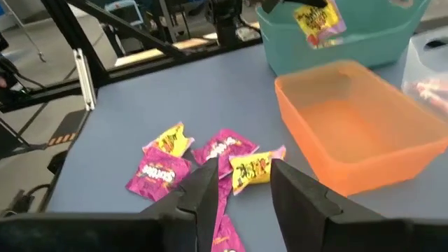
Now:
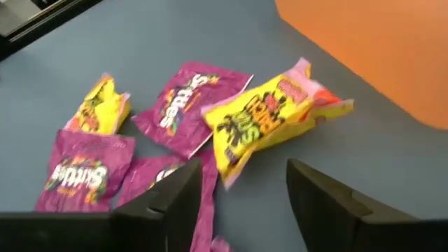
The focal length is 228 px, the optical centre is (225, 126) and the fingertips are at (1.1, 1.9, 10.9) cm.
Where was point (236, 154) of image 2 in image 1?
[242, 181]
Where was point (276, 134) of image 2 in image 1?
[261, 177]
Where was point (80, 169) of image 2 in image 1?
[159, 170]
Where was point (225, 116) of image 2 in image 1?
[241, 164]
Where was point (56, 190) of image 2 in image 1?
[144, 178]
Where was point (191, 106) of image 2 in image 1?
[224, 154]
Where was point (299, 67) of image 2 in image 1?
[280, 150]
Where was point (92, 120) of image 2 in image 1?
[168, 146]
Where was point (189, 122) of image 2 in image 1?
[222, 161]
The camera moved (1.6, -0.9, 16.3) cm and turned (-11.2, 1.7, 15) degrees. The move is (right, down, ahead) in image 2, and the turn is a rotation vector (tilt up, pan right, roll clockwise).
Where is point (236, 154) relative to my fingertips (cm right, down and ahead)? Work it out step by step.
In image 1: (242, 181)
Lens distortion: small
Without the rotation = (242, 181) rotated by (11.2, -1.7, -15) degrees = (242, 131)
Shift in y = 131 - 154 = -23 px
Pixels from centre = 131 - 126 = 5 px
Depth = (focal length × move down - pixels from centre × move ahead) / shift = (228 × (-0.9) - 5 × 16.3) / (-23) = (-205.2 - 81.5) / (-23) = -286.7 / (-23) = 12.5 cm
Right of the camera = (x - centre x) × depth / focal length = (236 - 225) × 12.5 / 228 = 0.6 cm
Down from the camera = (y - centre y) × depth / focal length = (154 - 126) × 12.5 / 228 = 1.5 cm
From the fingertips = (right, down, depth) - fingertips = (0.6, 1.5, 12.5) - (1.1, 1.9, 10.9) = (-0.5, -0.4, 1.6) cm
Between the fingers? no
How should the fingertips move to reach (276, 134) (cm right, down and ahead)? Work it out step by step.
In image 1: (261, 177)
Lens distortion: small
Without the rotation = (261, 177) rotated by (11.2, -1.7, -15) degrees = (259, 122)
Shift in x = 259 - 276 = -17 px
Pixels from centre = 259 - 225 = 34 px
Depth = (focal length × move right - pixels from centre × move ahead) / shift = (228 × 1.6 - 34 × 16.3) / (-17) = (364.8 - 554.2) / (-17) = -189.4 / (-17) = 11.1 cm
Right of the camera = (x - centre x) × depth / focal length = (276 - 225) × 11.1 / 228 = 2.5 cm
Down from the camera = (y - centre y) × depth / focal length = (134 - 126) × 11.1 / 228 = 0.4 cm
From the fingertips = (right, down, depth) - fingertips = (2.5, 0.4, 11.1) - (1.1, 1.9, 10.9) = (1.4, -1.5, 0.2) cm
Between the fingers? maybe
